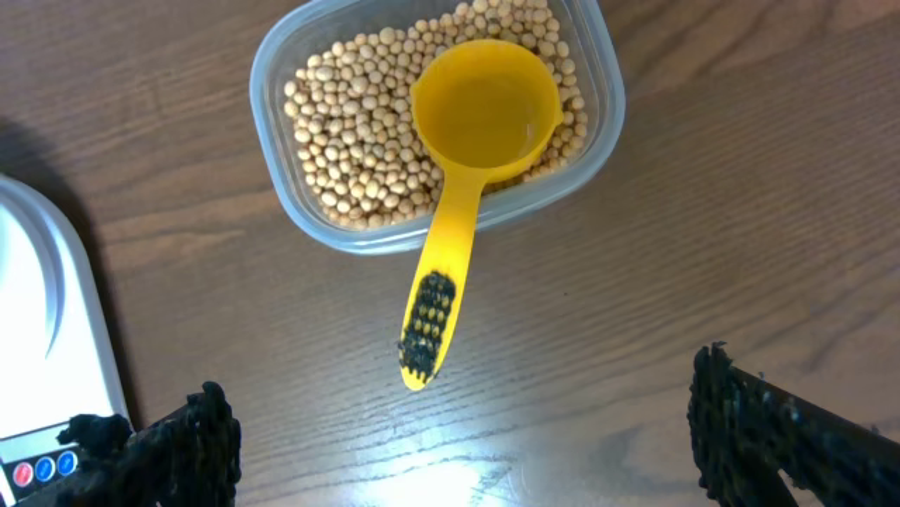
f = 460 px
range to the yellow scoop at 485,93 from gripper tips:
164 millimetres
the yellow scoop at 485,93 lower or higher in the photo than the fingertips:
higher
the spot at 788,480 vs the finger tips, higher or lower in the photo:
lower
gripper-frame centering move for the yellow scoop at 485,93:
right 18 millimetres, then up 49 millimetres
